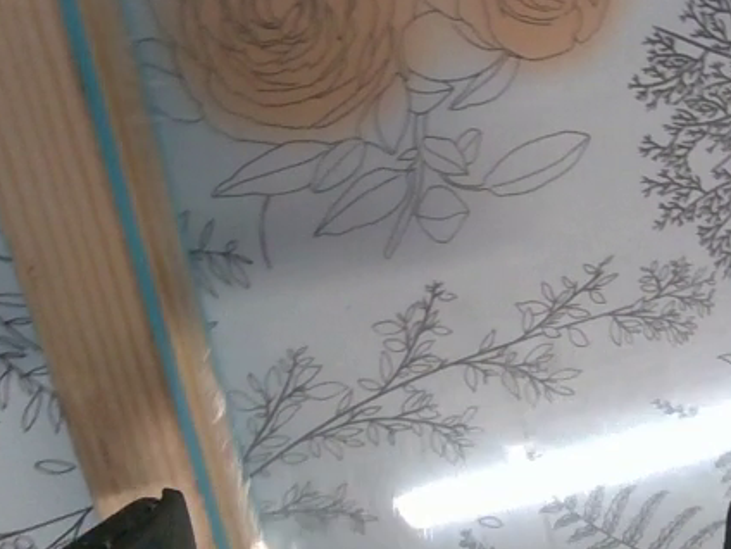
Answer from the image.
- Looking at this photo, is point (640, 225) farther from the camera than point (71, 97)? True or false?
- true
- what is distance of point (187, 485) to the camera
- 125 mm
- Would you say point (457, 453) lies more than 300 mm from where the camera is? True or false?
- false
